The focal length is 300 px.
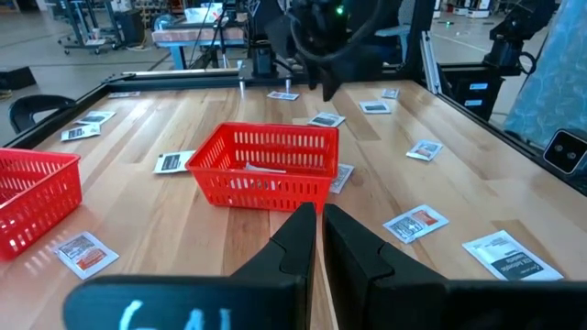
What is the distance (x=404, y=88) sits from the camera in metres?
0.693

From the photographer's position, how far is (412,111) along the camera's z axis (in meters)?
0.569

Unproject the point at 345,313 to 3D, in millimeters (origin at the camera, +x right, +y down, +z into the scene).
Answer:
(13, 38, 77)

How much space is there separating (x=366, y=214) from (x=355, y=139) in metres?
0.178

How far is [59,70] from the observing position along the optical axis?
300.1 cm

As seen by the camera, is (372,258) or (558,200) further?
(558,200)

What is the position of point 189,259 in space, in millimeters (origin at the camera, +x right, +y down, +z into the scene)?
(-96, 84, 267)

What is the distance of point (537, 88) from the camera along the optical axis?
1741 mm

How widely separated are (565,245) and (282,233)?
1.091ft

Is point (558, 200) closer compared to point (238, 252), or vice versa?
point (238, 252)

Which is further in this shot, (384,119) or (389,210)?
(384,119)

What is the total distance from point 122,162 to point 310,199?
29.3 centimetres

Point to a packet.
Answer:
[261, 167]

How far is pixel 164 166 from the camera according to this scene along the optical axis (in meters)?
0.408

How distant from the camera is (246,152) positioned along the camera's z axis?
0.409 m

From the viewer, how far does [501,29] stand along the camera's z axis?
728 millimetres

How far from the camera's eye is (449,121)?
528mm

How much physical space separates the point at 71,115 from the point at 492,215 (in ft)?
2.342
